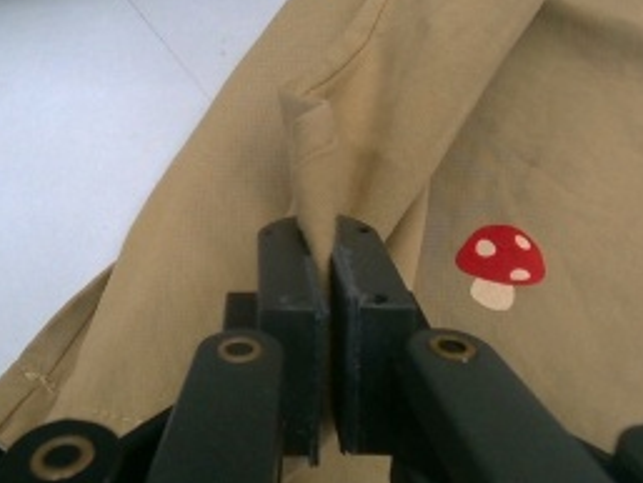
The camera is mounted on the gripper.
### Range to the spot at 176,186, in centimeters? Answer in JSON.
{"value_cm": 18.3}

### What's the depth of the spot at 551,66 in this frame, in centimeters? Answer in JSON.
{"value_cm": 20.0}

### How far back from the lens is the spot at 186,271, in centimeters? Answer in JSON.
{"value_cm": 17.0}

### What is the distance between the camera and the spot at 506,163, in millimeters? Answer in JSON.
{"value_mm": 182}

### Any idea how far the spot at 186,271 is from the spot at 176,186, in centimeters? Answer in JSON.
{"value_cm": 3.2}

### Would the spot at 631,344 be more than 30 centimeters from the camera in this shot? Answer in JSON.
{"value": false}

